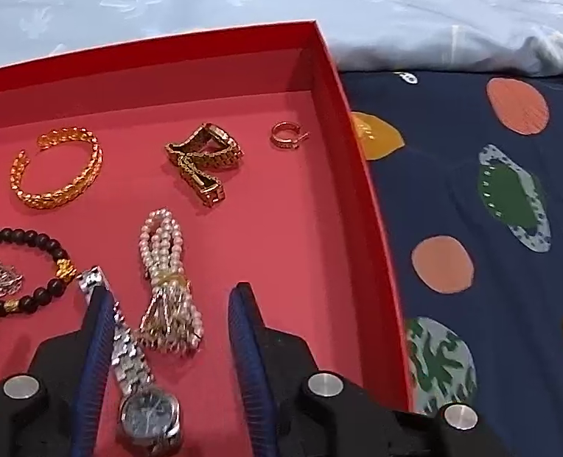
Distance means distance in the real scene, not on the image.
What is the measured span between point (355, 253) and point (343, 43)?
0.141 meters

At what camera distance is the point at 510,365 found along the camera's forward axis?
0.173m

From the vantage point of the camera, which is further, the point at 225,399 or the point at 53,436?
the point at 225,399

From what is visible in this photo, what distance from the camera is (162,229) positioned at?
20.3 cm

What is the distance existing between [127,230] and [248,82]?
4.58 inches

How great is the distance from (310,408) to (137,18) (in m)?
0.291

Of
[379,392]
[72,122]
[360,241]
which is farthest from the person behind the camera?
[72,122]

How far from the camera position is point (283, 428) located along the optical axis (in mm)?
73

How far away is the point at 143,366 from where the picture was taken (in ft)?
0.561

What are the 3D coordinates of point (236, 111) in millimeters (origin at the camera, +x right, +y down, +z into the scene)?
(-25, -69, 264)

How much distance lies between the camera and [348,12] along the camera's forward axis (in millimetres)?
278

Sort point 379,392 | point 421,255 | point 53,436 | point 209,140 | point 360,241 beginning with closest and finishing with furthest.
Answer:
1. point 53,436
2. point 379,392
3. point 360,241
4. point 421,255
5. point 209,140

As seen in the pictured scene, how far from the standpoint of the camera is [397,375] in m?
0.132

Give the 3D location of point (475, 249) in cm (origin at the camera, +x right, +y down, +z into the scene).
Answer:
(9.4, 1.2, 20.6)

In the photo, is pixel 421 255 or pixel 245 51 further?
pixel 245 51

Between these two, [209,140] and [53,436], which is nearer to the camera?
[53,436]

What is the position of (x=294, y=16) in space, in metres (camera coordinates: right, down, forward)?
(0.014, -0.137, 0.277)

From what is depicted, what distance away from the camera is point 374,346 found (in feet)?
0.524

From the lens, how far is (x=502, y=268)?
200 mm

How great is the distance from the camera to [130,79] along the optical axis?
0.832ft

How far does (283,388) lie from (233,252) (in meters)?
0.131

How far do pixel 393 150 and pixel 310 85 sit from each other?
0.067 metres

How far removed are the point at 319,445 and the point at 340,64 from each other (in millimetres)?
242
